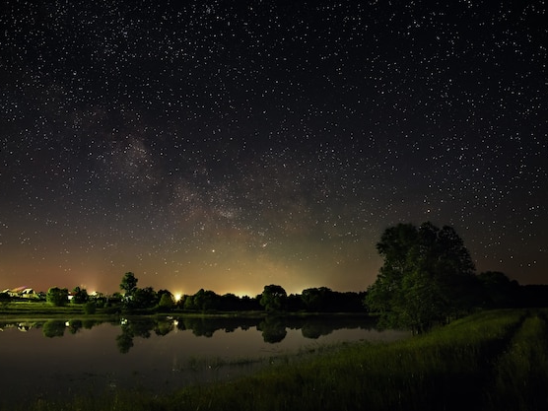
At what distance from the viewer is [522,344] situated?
61.2 feet

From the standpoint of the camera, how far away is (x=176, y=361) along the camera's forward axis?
26478 mm

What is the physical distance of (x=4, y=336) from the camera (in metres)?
40.5

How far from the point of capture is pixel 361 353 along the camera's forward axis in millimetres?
21932

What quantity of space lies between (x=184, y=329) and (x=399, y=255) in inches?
1218

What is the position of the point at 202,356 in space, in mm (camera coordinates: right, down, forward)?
(-5072, 10746, 28981)

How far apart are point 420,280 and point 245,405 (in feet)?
94.7

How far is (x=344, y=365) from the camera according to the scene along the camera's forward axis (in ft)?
53.6

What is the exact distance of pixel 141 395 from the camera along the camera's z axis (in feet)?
47.8

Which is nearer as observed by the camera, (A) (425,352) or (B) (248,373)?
(A) (425,352)

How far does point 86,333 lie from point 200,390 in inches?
1437

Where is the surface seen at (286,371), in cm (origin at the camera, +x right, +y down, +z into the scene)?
(56, 741, 1818)

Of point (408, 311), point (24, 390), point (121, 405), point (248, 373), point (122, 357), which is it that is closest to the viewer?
point (121, 405)

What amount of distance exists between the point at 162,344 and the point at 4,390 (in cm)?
1868

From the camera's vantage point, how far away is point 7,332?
44.7m

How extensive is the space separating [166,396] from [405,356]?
9392 millimetres

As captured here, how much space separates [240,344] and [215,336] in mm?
9104

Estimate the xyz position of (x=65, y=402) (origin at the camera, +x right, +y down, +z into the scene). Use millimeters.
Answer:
(-6902, 6542, 13549)

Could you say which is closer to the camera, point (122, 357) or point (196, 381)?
point (196, 381)

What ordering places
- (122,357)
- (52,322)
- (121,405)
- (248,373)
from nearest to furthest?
(121,405) → (248,373) → (122,357) → (52,322)

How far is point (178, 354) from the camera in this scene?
98.2 ft

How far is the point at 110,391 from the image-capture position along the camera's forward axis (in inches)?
671

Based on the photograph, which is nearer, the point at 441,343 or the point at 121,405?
the point at 121,405
